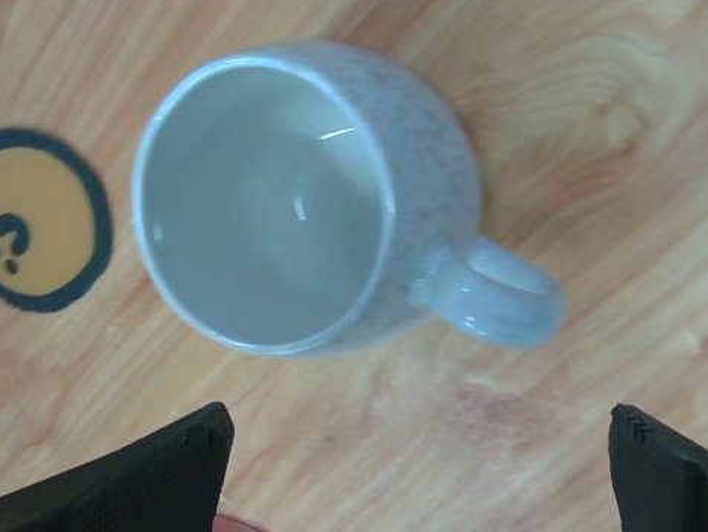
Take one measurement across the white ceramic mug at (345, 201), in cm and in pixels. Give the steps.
Physical size ≈ 8.2 cm
Edges: (340, 45), (351, 348)
Size in the image = sqrt((351 - 340)^2 + (348 - 45)^2) = 303 px
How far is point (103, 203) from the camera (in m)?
0.28
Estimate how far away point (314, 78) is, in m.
0.15
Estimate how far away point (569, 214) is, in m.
0.23
